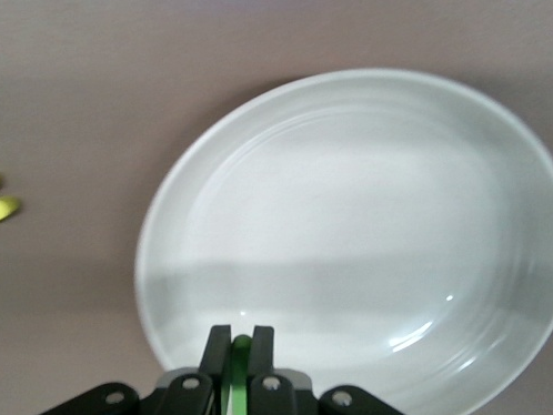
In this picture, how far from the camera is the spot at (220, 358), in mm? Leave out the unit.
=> 135
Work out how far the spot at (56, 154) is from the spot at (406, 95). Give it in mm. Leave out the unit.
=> 158
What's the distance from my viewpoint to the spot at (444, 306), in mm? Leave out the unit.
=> 224
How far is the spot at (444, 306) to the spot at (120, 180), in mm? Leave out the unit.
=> 175
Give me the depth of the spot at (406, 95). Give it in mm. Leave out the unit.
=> 174
